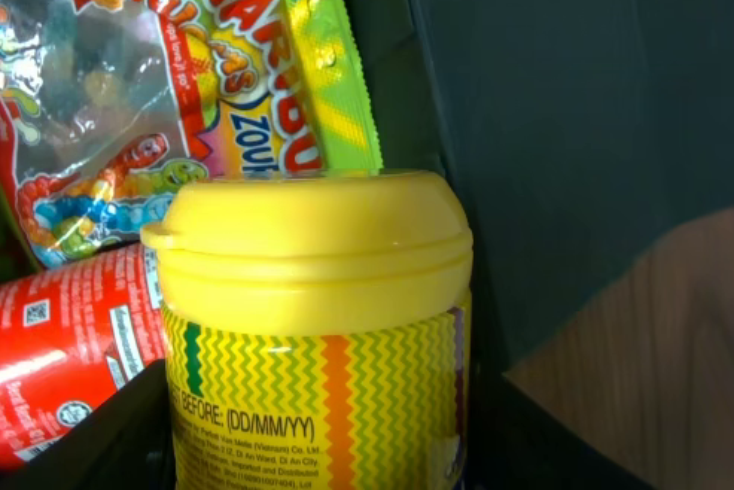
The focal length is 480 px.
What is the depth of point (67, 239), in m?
0.185
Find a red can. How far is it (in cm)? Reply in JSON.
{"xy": [55, 335], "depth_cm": 15.3}
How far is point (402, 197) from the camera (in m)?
0.071
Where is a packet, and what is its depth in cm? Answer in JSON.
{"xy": [88, 105], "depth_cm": 17.8}
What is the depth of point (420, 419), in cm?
7.1
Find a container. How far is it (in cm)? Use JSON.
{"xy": [313, 264], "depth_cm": 6.4}
